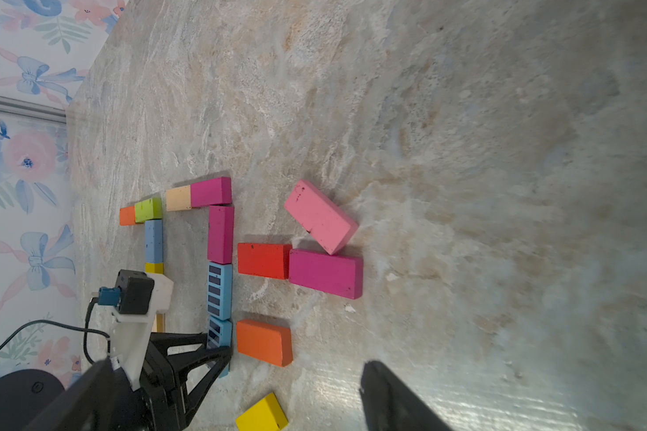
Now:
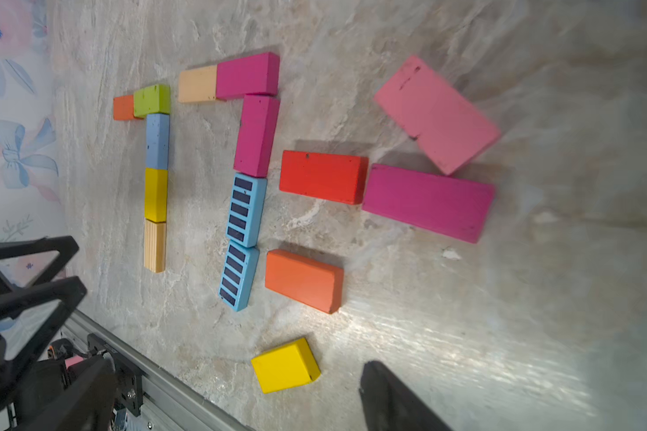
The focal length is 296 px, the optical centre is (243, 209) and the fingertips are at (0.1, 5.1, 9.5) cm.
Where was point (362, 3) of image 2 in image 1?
[272, 145]
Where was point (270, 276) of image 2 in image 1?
[241, 342]
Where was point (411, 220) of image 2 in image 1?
[318, 287]
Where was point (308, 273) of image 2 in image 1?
[267, 335]
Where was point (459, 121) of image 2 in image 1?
[331, 219]
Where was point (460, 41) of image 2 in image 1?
[326, 169]
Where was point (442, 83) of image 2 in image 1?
[319, 196]
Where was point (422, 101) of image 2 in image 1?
[309, 208]
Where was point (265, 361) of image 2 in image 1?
[244, 418]
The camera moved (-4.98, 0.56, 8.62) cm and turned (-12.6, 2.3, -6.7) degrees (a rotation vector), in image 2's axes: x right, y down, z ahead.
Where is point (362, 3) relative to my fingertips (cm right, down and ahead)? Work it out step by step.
Same point in image 1: (272, 145)
Lens distortion: small
Without the rotation = (272, 145) rotated by (12.6, -2.3, 6.7) degrees = (274, 76)
Disparity in x = 274 − 362 = -88 px
Pixels from centre = 274 − 243 = 31 px
Depth = (focal length × move right − pixels from centre × move ahead) / disparity = (296 × (-4.98) − 31 × 8.62) / (-88) = (-1474.08 − 267.22) / (-88) = -1741.3 / (-88) = 19.8 cm
Right of the camera ≈ 8.0 cm
Down from the camera ≈ -12.9 cm
Offset = (right, down, depth) − fingertips = (8.0, -12.9, 19.8) − (0.1, 5.1, 9.5) = (7.9, -18.0, 10.3) cm
Is that point where the fingertips would close? no
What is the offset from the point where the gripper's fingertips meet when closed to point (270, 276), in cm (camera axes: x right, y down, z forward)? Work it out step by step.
Same point in image 1: (241, 342)
Lens distortion: small
Without the rotation = (241, 342) rotated by (12.6, -2.3, 6.7) degrees = (219, 268)
Disparity in x = 219 − 270 = -51 px
Pixels from centre = 219 − 243 = -24 px
Depth = (focal length × move right − pixels from centre × move ahead) / disparity = (296 × (-4.98) − (-24) × 8.62) / (-51) = (-1474.08 − (-206.88)) / (-51) = -1267.2 / (-51) = 24.8 cm
Right of the camera ≈ 2.2 cm
Down from the camera ≈ 5.2 cm
Offset = (right, down, depth) − fingertips = (2.2, 5.2, 24.8) − (0.1, 5.1, 9.5) = (2.1, 0.1, 15.3) cm
Is that point where the fingertips would close? no
